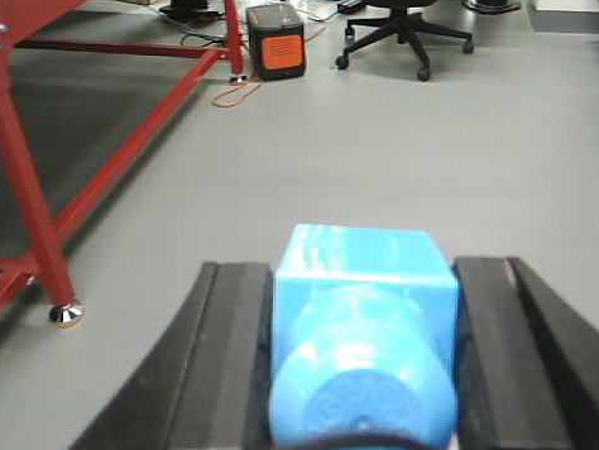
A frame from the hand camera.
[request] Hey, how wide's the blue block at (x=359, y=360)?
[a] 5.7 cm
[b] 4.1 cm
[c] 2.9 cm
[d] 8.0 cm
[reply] [c]
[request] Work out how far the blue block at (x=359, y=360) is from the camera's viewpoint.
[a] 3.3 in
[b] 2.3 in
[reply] [a]
